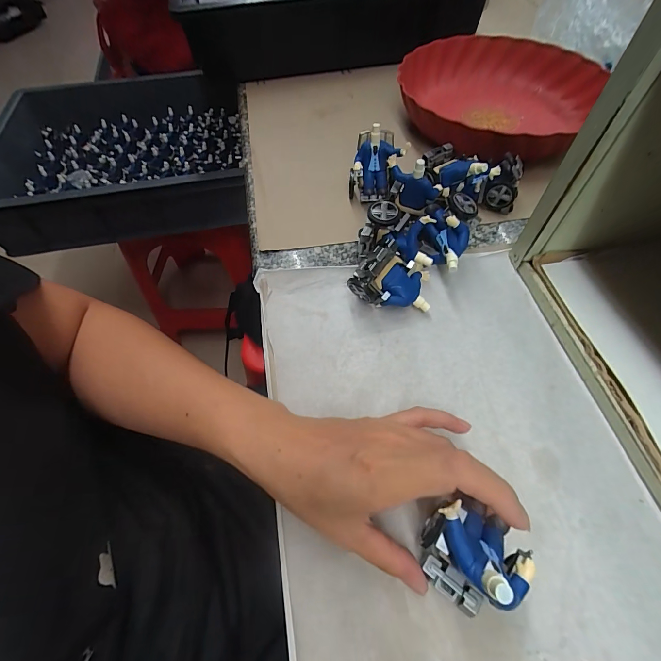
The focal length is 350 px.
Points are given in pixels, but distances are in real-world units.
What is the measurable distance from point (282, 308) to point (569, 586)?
259 millimetres

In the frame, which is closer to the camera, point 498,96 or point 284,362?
point 284,362

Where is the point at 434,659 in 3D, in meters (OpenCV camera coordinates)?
(0.053, 0.167, 0.177)

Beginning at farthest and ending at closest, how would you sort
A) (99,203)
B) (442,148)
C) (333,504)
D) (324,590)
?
(99,203), (442,148), (324,590), (333,504)

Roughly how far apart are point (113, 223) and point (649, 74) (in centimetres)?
74.0

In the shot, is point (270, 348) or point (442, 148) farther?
point (442, 148)

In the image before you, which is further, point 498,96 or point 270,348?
point 498,96

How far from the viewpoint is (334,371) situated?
0.262m

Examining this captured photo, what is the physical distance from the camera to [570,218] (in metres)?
0.267

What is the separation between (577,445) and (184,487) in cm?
29.9

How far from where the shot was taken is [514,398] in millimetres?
251

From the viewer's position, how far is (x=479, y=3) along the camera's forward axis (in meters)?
0.475

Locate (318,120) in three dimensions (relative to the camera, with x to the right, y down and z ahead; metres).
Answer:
(-0.016, -0.276, 0.457)

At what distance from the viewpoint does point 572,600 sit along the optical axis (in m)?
0.189

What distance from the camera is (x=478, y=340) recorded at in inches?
10.92

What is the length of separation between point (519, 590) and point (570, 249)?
257 mm

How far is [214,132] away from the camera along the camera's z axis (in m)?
0.802

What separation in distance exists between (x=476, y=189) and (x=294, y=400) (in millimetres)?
269

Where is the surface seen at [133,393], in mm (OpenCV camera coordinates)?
(-131, 42, 231)

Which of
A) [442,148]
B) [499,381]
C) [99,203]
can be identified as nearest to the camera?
[499,381]

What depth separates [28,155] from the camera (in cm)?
74.5

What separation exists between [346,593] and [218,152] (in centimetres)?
82.6

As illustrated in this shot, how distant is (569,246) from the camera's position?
29.1 cm
